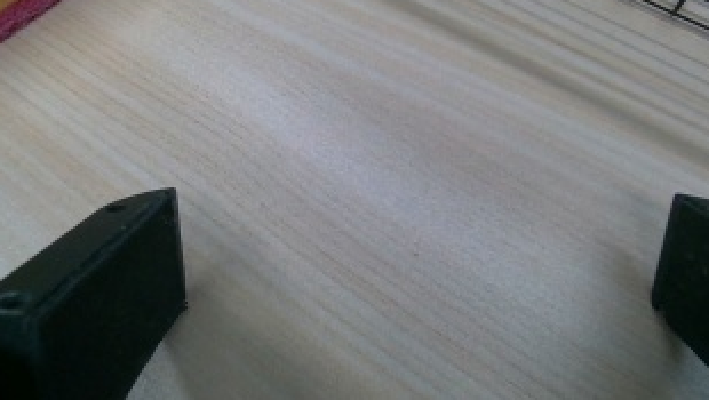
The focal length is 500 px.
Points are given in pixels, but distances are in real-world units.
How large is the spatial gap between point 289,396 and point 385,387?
0.017 metres

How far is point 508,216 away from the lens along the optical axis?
103 mm

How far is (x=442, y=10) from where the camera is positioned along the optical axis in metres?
0.127

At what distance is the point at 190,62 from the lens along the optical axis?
0.123m

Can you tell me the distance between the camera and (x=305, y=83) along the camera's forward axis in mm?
119

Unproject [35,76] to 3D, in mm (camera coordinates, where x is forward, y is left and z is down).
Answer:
(122, 79, -31)

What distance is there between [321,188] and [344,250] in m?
0.015

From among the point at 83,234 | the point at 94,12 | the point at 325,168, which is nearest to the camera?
the point at 83,234

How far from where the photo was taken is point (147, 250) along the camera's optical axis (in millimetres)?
71

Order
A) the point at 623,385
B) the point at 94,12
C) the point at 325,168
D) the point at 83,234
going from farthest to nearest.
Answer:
the point at 94,12 → the point at 325,168 → the point at 623,385 → the point at 83,234

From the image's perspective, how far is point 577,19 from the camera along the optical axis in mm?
124

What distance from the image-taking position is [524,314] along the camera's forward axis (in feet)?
0.311

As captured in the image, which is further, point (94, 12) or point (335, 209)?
point (94, 12)

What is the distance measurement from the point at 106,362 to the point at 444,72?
9.2cm

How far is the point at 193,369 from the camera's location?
0.093 meters

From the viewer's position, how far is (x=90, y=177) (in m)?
0.110

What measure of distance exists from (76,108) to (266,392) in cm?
8.0

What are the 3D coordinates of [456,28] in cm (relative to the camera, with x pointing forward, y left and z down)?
(12.4, -2.6, -4.4)

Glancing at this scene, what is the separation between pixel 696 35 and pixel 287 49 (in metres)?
0.104

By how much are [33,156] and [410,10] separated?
0.097 meters

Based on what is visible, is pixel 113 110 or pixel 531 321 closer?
pixel 531 321

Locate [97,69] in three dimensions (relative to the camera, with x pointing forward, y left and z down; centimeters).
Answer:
(12.3, 6.4, -3.2)

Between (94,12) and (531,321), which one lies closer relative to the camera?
(531,321)
